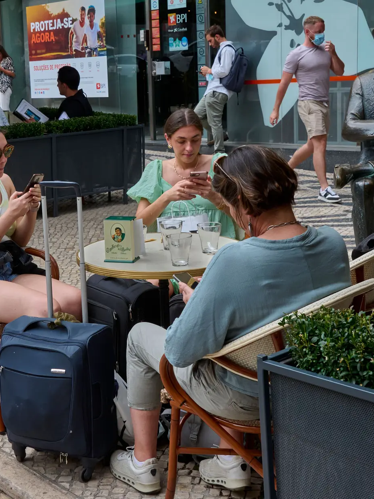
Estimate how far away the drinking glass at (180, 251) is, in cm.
346.7
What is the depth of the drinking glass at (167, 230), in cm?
358.0
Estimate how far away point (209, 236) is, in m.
3.689
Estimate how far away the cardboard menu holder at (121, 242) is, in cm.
354.7
